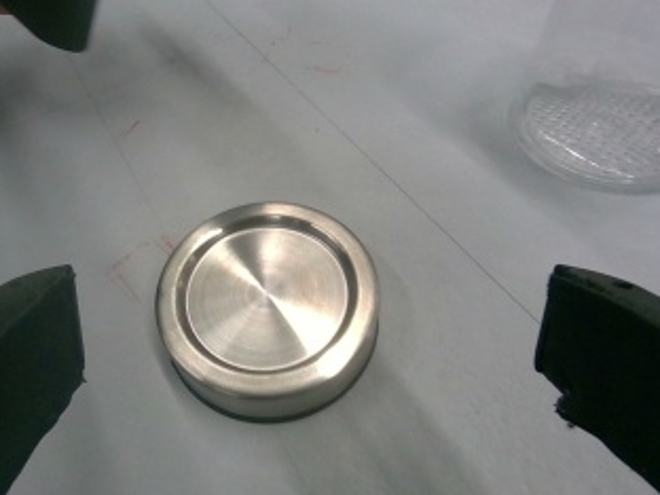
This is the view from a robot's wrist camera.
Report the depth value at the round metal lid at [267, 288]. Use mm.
about 148mm
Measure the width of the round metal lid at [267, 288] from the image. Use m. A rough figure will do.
about 0.07m
